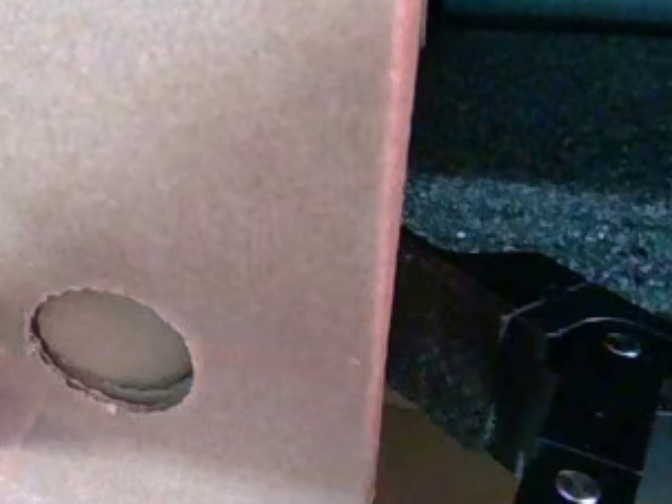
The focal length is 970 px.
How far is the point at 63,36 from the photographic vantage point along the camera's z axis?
98 mm

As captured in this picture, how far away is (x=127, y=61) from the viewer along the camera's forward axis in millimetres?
100

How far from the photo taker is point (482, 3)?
14.43 inches

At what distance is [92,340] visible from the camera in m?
0.124

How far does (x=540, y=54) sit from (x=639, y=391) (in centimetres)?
24.4

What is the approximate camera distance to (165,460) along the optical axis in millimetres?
133

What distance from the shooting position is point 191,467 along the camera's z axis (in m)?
0.133

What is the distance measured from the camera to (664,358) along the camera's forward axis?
0.125 metres

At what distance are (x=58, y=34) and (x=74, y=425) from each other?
0.187ft

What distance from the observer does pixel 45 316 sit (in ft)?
0.399

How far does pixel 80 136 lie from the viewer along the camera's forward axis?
10.5 centimetres

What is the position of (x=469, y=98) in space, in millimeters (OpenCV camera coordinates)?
(41, -50, 325)

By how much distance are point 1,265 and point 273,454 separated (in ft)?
0.143

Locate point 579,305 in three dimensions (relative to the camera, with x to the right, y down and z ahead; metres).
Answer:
(0.030, 0.006, 0.135)

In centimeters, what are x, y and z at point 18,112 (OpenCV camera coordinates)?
(-3.5, -1.6, 10.3)
